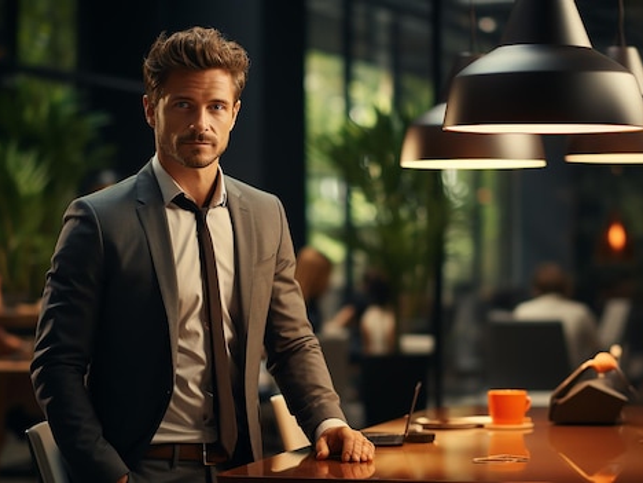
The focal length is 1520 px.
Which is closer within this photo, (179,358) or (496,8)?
(179,358)

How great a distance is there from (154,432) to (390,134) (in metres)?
6.59

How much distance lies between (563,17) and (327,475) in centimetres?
122

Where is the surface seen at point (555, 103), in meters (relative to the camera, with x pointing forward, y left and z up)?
(3.32, -0.51, 0.30)

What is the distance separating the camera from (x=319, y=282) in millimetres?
9314

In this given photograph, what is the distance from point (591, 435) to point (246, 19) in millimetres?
6810

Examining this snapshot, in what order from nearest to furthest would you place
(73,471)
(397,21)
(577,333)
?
(73,471)
(577,333)
(397,21)

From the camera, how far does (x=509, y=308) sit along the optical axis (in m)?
12.2

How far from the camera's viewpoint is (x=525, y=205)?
12.2m

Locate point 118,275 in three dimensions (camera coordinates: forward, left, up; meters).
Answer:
(3.28, 0.44, -0.07)

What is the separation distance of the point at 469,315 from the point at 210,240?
911 centimetres

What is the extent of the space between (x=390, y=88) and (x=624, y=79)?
976cm

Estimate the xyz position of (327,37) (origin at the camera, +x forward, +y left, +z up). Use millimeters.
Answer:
(12673, -52, 1700)

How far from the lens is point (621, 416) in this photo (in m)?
4.41

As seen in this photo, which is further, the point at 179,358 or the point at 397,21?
the point at 397,21

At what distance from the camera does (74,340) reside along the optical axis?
3.21 meters

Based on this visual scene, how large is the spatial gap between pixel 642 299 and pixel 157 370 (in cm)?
745

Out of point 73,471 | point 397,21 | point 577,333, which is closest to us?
point 73,471

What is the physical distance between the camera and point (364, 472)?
10.1 ft

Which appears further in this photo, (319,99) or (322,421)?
(319,99)

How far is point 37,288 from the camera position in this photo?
1101 centimetres

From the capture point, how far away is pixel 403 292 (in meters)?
9.77

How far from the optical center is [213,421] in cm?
332
